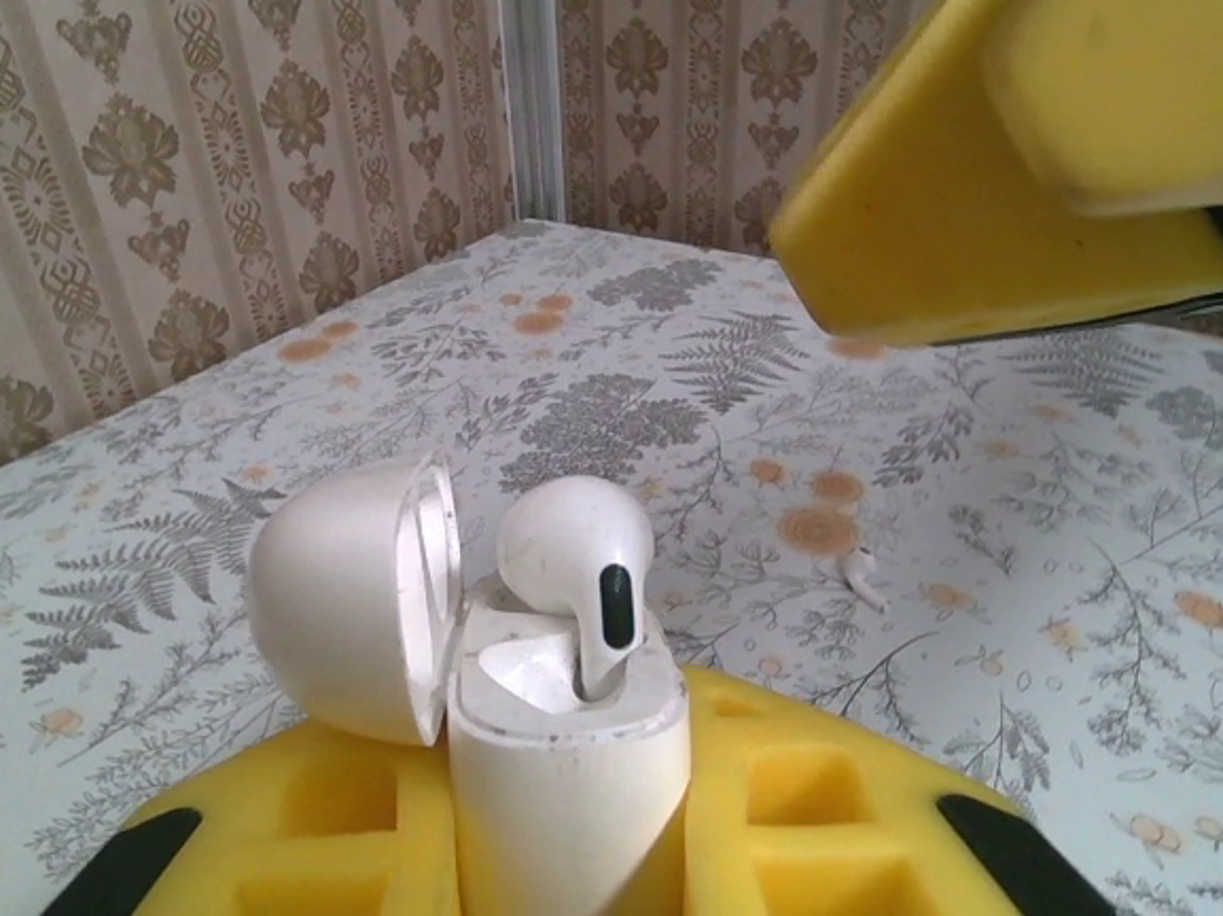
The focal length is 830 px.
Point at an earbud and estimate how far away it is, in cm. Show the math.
Location: (575, 539)
Edges: (540, 612), (651, 534)
Span in pixels = √((651 − 540)² + (612 − 534)²) = 136 px
True span ≈ 1.4 cm
Distance from the camera = focal length × true span / span in pixels = 830 × 1.4 / 136 = 8.5 cm
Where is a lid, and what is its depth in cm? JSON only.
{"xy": [355, 567], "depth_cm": 6.1}
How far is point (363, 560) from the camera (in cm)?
6.2
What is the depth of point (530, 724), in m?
0.06
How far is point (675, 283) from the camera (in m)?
0.71
